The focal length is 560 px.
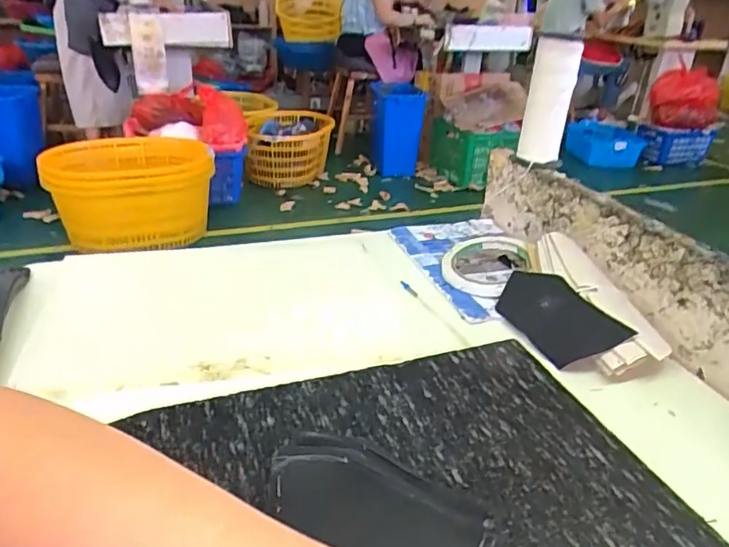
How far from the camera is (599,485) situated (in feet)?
1.11

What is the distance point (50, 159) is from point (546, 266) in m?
2.12

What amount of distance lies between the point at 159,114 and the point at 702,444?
2.71 meters

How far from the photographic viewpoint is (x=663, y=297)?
0.49m

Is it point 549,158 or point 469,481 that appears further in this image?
point 549,158

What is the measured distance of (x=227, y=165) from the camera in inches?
112.02

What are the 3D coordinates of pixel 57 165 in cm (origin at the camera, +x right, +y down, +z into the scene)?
(-115.3, -40.7, 210.5)

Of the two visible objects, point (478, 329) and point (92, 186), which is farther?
point (92, 186)

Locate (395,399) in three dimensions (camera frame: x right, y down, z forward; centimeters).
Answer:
(2.2, 8.9, 39.6)

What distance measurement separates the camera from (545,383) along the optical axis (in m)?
0.42

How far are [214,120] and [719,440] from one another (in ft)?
8.66

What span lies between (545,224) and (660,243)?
15.9cm

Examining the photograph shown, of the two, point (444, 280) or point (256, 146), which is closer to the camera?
point (444, 280)

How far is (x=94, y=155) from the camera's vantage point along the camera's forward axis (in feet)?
7.84

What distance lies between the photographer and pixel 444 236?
68.7 centimetres

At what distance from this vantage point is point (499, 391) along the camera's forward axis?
40.9 cm

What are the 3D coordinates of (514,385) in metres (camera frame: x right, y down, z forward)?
(0.111, 0.083, 0.416)

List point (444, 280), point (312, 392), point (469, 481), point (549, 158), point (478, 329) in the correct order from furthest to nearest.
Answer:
point (549, 158) > point (444, 280) > point (478, 329) > point (312, 392) > point (469, 481)

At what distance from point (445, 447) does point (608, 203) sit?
0.32 metres

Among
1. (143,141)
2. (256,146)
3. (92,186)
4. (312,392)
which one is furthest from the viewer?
(256,146)

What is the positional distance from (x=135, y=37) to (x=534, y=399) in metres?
2.71

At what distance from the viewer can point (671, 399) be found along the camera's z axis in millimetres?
438

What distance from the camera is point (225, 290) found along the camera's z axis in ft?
2.12
